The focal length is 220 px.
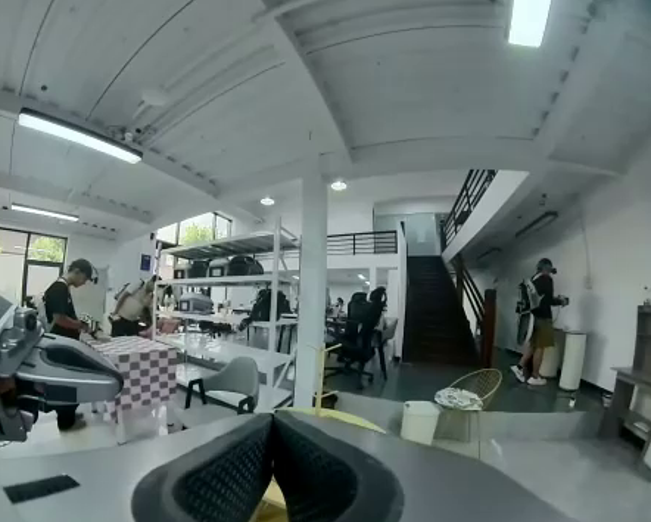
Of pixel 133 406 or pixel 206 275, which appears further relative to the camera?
pixel 206 275

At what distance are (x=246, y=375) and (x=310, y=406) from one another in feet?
3.434

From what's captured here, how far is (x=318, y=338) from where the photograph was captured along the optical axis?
2227 mm

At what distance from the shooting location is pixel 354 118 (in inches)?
80.47

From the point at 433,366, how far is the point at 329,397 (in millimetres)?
2088

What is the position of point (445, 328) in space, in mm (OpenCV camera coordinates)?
(2431, 1242, 4236)

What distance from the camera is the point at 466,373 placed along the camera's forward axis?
9.415ft

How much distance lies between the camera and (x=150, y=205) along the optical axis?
331.4cm

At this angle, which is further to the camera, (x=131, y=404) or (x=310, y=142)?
(x=310, y=142)

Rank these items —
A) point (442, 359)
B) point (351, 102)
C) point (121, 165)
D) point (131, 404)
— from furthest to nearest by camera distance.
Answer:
point (442, 359), point (121, 165), point (351, 102), point (131, 404)

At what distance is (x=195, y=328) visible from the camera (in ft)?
10.938

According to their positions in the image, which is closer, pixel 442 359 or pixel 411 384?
pixel 411 384

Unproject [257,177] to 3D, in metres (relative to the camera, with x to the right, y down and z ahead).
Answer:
(-0.860, -1.121, 2.830)

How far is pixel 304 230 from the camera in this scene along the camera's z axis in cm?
246.0

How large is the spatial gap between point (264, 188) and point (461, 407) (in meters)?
3.069

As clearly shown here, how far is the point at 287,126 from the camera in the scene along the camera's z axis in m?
2.093

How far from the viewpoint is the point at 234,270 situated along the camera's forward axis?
226.9 centimetres

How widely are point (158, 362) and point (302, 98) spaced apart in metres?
2.555

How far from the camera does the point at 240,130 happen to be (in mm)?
2053

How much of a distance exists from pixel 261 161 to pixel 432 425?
3230 millimetres

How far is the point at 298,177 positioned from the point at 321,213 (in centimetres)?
55.2

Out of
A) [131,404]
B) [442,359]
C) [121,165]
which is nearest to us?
[131,404]

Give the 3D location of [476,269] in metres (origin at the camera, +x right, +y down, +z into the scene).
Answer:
(3.858, 0.098, 5.453)
